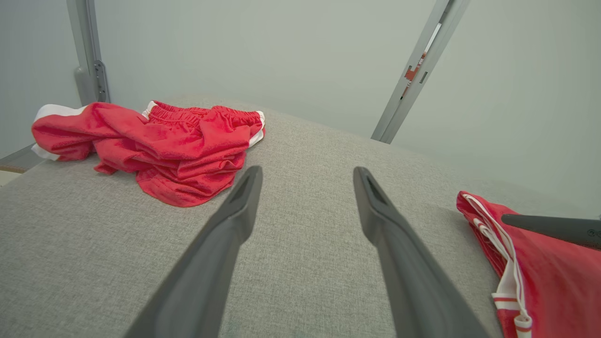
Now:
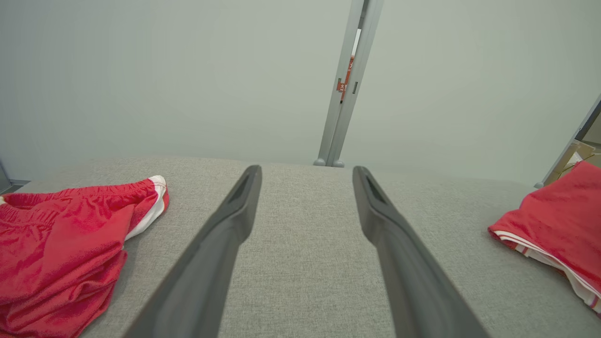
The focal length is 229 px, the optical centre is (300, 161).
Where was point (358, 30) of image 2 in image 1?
[439, 24]
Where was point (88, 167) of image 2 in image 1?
[198, 99]
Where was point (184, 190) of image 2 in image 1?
[273, 129]
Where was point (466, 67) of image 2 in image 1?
[544, 78]
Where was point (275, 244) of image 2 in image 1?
[344, 180]
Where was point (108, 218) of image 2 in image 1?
[233, 129]
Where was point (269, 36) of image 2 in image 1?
[353, 16]
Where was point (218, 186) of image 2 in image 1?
[297, 132]
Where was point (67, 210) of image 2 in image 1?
[206, 117]
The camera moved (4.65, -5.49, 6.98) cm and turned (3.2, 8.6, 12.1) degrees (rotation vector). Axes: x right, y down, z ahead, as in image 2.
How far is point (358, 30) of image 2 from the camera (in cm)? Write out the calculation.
In image 1: (439, 24)
Lens distortion: small
Corrected for the turn = (439, 24) rotated by (-3.2, -8.6, -12.1) degrees = (366, 29)
Disparity in x = 366 - 358 = 8 px, too small to triangulate
Depth by eye ≈ 60.9 cm
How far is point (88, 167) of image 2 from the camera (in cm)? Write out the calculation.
In image 1: (198, 99)
Lens distortion: too large to triangulate
Depth by eye ≈ 33.7 cm
